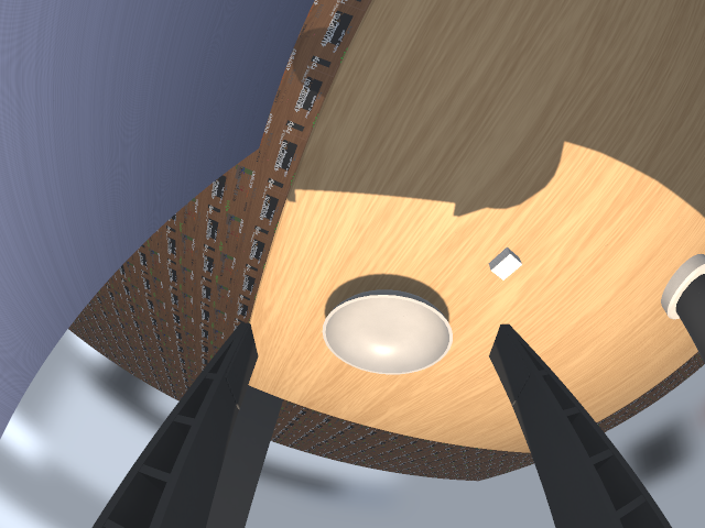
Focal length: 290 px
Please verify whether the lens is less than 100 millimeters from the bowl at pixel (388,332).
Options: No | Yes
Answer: No
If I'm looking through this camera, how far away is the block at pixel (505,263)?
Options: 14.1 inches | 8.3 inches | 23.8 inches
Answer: 8.3 inches
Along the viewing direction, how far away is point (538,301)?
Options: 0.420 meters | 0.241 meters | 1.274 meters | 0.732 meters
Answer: 0.241 meters
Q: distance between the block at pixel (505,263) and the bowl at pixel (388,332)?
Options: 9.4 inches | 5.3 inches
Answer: 5.3 inches
